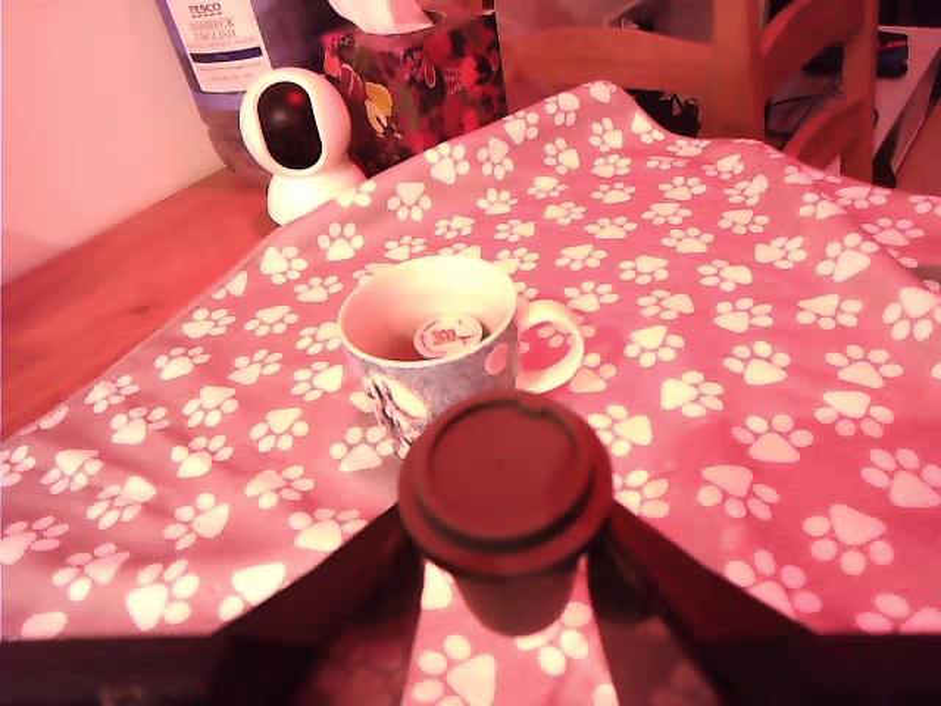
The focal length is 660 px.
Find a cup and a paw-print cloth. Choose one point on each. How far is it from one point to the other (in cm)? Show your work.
Cup: pixel (456, 309), depth ≈ 34.3 cm
Paw-print cloth: pixel (750, 290), depth ≈ 40.0 cm
Difference across the image ≈ 17.6 cm
Depth difference = 40.0 - 34.3 = 5.7 cm
Straight-line distance = √(difference across the image² + depth difference²) = √(17.6² + 5.7²) = 18.5 cm
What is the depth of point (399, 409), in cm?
29.4
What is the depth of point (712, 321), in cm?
38.3
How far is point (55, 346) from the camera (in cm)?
46.2
